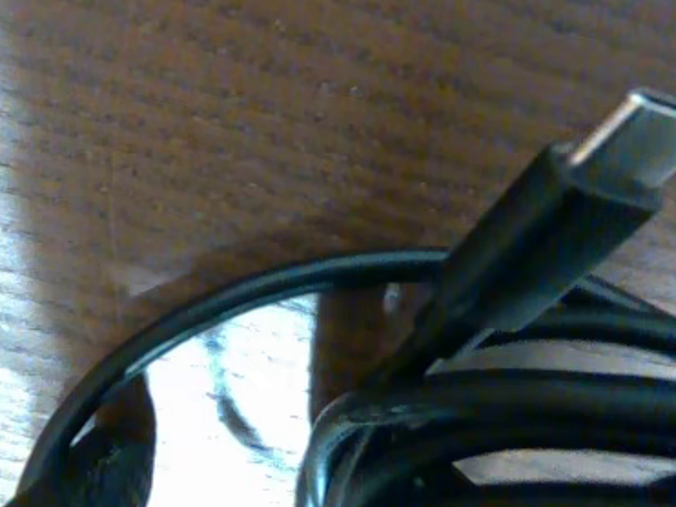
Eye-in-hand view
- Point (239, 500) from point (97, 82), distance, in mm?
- 72 mm
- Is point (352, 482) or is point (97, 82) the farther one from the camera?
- I think point (352, 482).
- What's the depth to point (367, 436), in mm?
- Point (367, 436) sits about 84 mm away.
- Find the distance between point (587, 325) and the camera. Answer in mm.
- About 82 mm.
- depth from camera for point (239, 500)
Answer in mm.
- It's 100 mm away.
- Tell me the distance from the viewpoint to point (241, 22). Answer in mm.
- The camera is 64 mm from point (241, 22).
